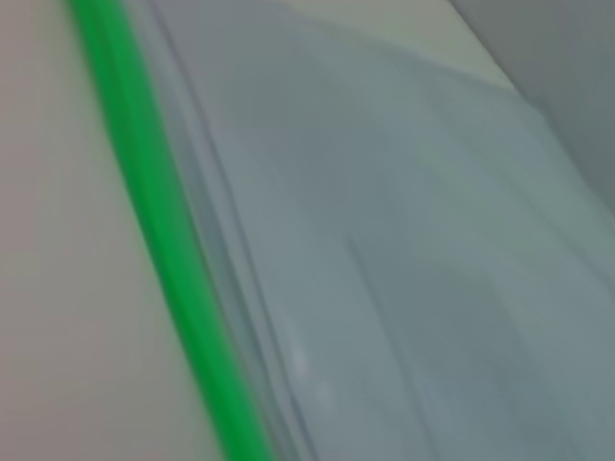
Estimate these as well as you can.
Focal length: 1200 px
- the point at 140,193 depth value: 0.298 m
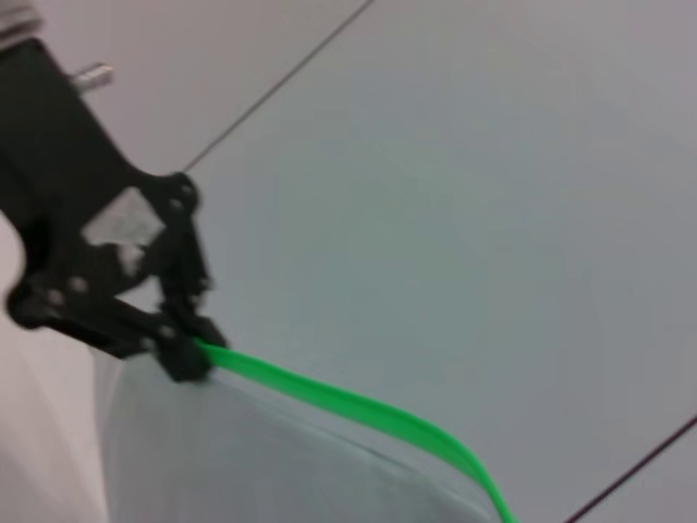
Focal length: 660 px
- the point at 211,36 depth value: 0.619 m
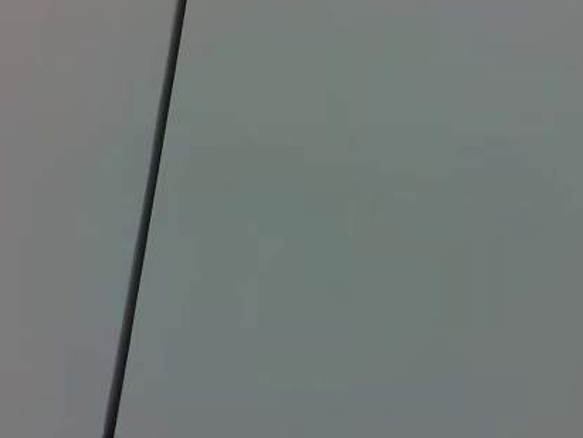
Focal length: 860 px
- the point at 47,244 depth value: 0.338 m
